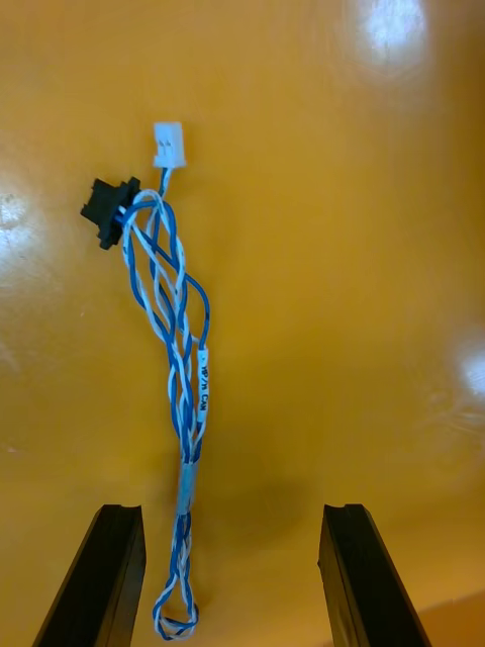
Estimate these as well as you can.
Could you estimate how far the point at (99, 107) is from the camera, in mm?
84
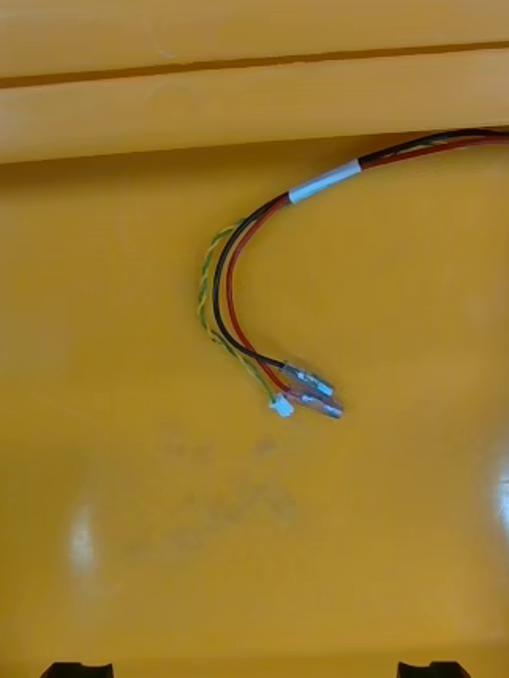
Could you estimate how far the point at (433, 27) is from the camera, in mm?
132
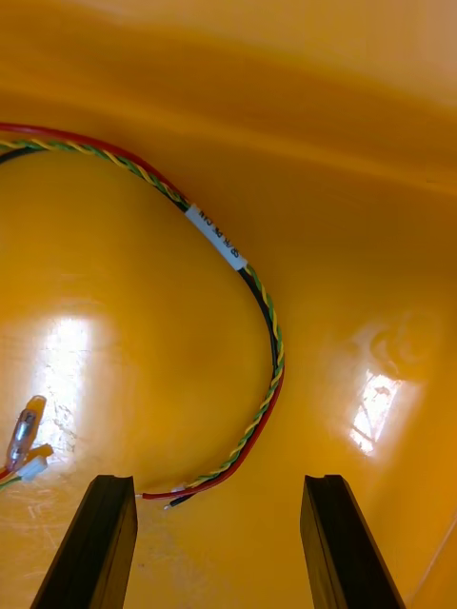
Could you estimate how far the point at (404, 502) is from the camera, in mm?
160
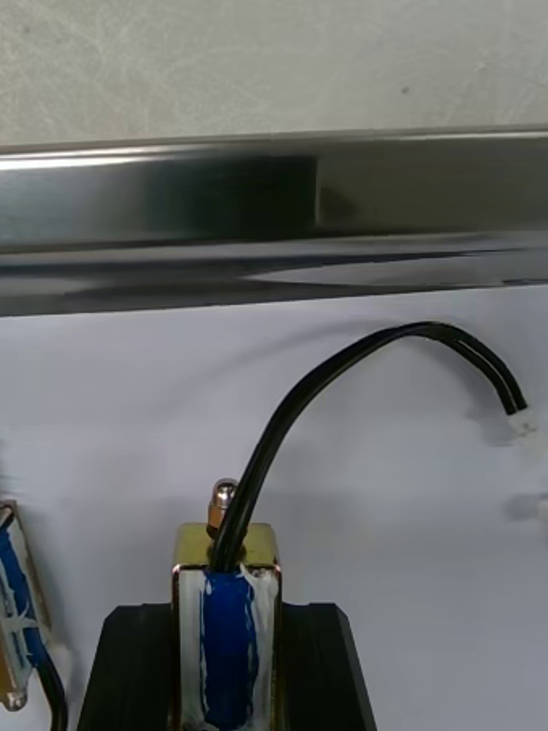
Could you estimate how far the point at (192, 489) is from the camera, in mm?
116
